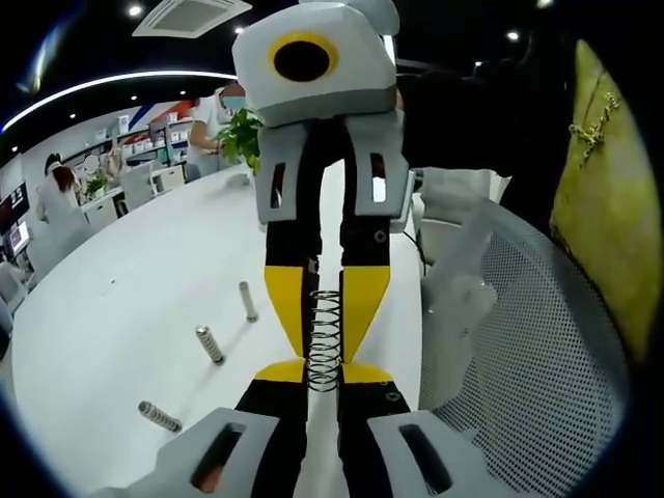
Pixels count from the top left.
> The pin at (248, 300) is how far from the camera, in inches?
about 9.7 inches
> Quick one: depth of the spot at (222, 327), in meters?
about 0.252 meters
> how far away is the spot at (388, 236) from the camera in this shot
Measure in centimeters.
about 9.5 centimeters
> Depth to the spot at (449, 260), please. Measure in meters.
about 0.286 meters
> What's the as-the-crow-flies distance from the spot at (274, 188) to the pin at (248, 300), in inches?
about 6.9 inches
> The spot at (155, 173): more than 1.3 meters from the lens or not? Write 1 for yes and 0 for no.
1
